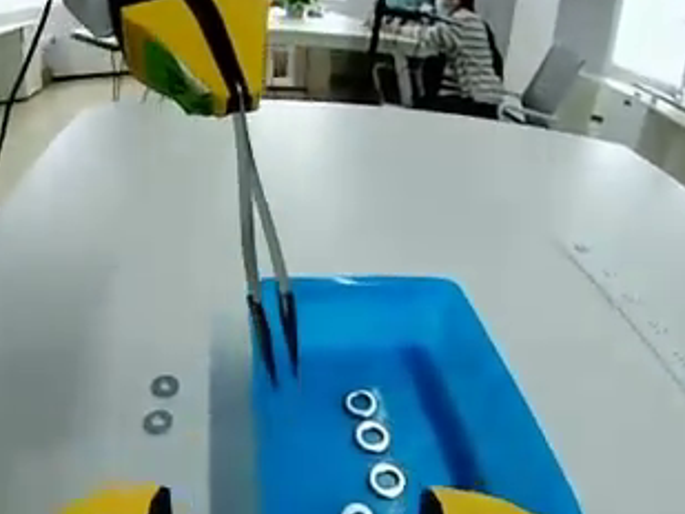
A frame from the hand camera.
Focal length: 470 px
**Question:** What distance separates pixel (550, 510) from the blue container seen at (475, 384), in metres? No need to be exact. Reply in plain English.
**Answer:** distance from pixel (550, 510) to the blue container seen at (475, 384) is roughly 0.09 m

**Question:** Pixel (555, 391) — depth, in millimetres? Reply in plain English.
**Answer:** Relative to the camera, pixel (555, 391) sits at a depth of 282 mm.

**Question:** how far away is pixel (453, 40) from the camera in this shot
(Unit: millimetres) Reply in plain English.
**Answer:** The distance between the lens and pixel (453, 40) is 2140 mm.

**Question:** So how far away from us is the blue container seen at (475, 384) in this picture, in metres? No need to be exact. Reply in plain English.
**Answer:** Seen from the camera, the blue container seen at (475, 384) lies at a depth of 0.24 m.

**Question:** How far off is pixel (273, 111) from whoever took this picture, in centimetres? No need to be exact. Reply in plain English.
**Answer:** The camera sees pixel (273, 111) at a depth of 72 cm.

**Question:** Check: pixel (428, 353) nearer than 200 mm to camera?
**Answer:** No.

